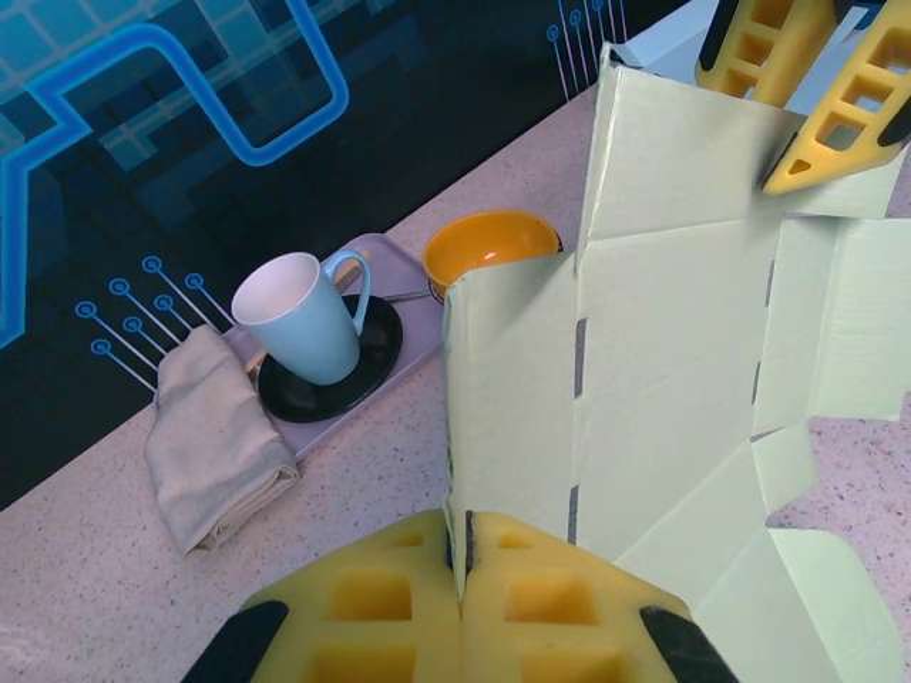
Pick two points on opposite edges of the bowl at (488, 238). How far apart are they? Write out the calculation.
Actual size ≈ 10.9 cm
Opposite edges: (425, 269), (543, 221)
Apparent size = sqrt((543 - 425)^2 + (269 - 221)^2) = 127 px
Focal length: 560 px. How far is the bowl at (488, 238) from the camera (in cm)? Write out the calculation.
Distance from the camera = focal length * actual size / apparent size = 560 * 10.9 / 127 = 48.1 cm
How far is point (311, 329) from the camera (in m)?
0.456
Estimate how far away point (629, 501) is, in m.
0.168
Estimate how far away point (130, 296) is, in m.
0.543
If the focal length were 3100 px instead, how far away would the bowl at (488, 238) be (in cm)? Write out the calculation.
Distance from the camera = focal length * actual size / apparent size = 3100 * 10.9 / 127 = 266.1 cm
